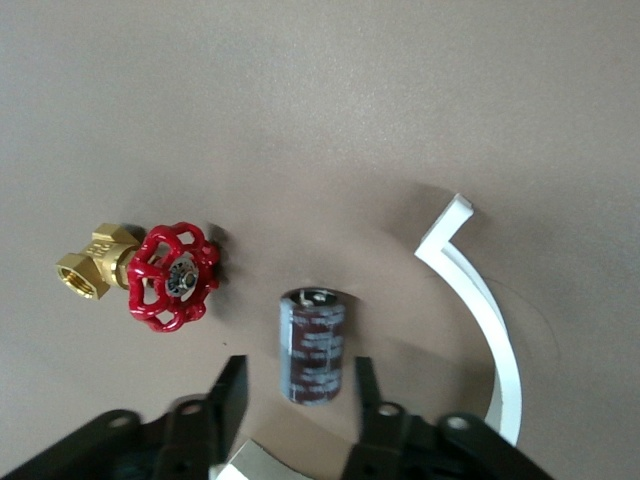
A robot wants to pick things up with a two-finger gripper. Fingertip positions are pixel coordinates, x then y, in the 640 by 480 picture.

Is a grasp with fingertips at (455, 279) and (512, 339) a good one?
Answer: No

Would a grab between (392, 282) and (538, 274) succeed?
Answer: Yes

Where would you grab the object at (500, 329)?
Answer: [[443, 318], [526, 299]]

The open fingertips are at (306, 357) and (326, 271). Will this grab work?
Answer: No

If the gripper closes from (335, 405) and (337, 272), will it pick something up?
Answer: Yes

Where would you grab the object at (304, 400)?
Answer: [[272, 331], [367, 346]]

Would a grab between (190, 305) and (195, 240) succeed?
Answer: No

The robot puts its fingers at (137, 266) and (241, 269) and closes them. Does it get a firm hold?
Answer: Yes

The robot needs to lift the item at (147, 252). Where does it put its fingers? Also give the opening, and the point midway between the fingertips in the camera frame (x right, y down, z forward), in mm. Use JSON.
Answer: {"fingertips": [[180, 347], [189, 185]], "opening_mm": 83, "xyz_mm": [-66, 13, 186]}

